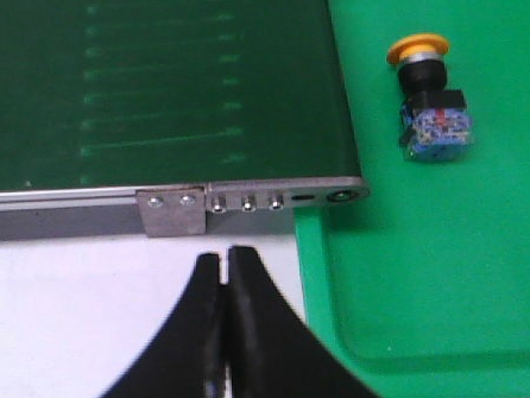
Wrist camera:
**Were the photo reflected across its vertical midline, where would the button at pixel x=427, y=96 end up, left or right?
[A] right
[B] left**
[B]

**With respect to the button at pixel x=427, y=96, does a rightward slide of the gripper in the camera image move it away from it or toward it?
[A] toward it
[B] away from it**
[A]

